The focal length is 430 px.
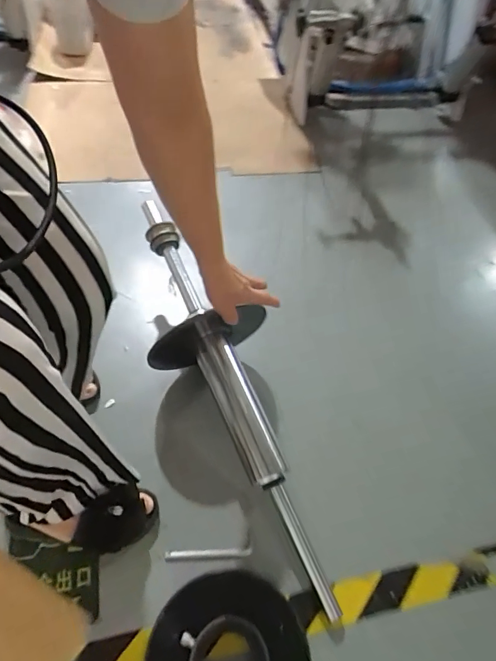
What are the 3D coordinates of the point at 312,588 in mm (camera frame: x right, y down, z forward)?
(102, 409, 685)

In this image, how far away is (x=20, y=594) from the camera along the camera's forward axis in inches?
16.51

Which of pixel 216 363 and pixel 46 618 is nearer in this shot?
pixel 46 618

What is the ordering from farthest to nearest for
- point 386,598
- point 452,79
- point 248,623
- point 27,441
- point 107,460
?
1. point 452,79
2. point 386,598
3. point 248,623
4. point 107,460
5. point 27,441

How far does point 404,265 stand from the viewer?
1113 millimetres

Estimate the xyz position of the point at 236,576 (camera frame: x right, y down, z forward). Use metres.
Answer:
(-0.020, 0.405, 0.707)

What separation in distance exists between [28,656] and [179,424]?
0.464m

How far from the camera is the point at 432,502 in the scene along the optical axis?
0.743 metres

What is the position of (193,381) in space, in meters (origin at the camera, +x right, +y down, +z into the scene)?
(-0.115, 0.105, 0.881)

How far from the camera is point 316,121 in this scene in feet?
4.883

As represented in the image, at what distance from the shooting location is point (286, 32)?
150.7 centimetres

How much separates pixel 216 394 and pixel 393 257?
65.7cm

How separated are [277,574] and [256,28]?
223.9 cm

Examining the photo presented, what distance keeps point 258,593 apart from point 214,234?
56.6 centimetres

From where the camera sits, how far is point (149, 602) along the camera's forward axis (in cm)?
67.7

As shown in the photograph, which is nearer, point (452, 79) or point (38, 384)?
point (38, 384)

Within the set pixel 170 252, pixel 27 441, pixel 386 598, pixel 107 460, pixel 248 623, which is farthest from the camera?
pixel 170 252

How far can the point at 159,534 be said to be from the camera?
73.9 centimetres

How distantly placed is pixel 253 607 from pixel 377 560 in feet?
1.070

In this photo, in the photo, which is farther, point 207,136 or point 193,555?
point 193,555

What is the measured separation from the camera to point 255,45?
1980 millimetres

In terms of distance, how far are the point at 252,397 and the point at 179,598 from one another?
342 mm

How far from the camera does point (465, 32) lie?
1.446 meters
